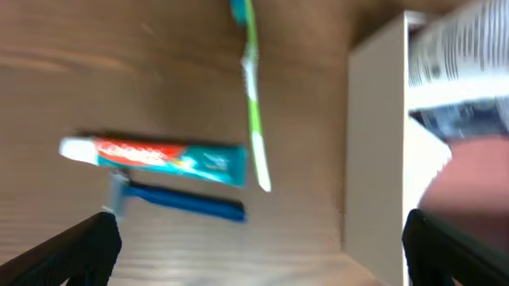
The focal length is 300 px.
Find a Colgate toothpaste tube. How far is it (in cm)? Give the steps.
Position in the image: (203, 162)
Edge pixels: (61, 154), (244, 166)
Apparent size = √((244 − 61)² + (166 − 154)²) = 183 px
Real size ≈ 14.9 cm
Depth = focal length × real size ÷ apparent size = 300 × 14.9 ÷ 183 = 24.4 cm
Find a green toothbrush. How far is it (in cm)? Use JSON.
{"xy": [242, 8], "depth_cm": 28.2}
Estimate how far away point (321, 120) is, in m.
0.292
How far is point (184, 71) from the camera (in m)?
0.276
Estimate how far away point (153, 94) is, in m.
0.270
